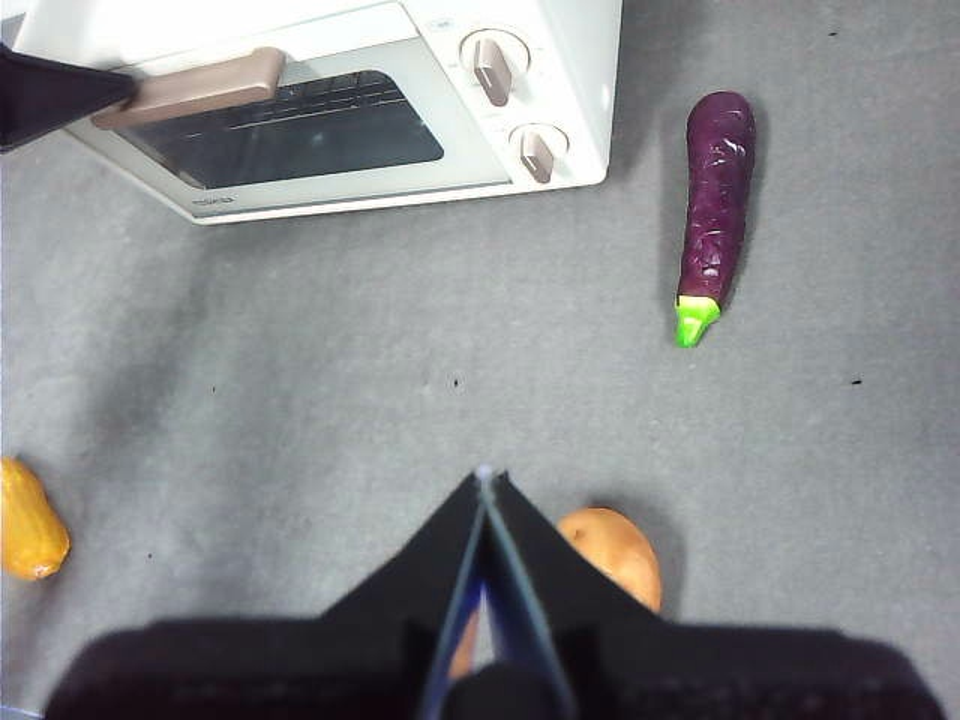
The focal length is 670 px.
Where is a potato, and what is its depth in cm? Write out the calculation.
Location: (615, 554)
Endpoints: (572, 511), (662, 583)
Size in pixels = √((662 - 572)² + (583 - 511)²) = 115 px
True size ≈ 6.0 cm
Depth = focal length · true size / size in pixels = 670 · 6.0 / 115 = 35.0 cm
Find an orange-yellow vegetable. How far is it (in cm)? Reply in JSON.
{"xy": [27, 522], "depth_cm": 53.6}
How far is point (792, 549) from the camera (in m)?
0.37
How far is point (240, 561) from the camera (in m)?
0.49
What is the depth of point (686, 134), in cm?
44.7
